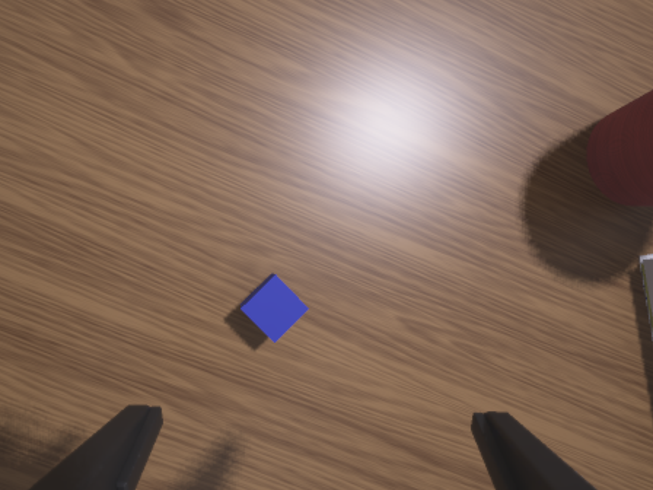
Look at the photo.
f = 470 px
Centering the tool tip on the cube calls for a sideways translation of 1.8 centimetres to the left.
The in-plane displacement between the gripper axis and point 510,5 amounts to 10.2 centimetres to the right and 9.5 centimetres up.
Depth-wise, along the approach, the cube lies in front of the fingers by 10.0 centimetres.
The along-axis distance from the fingertips to point 510,5 works out to 20.3 centimetres.
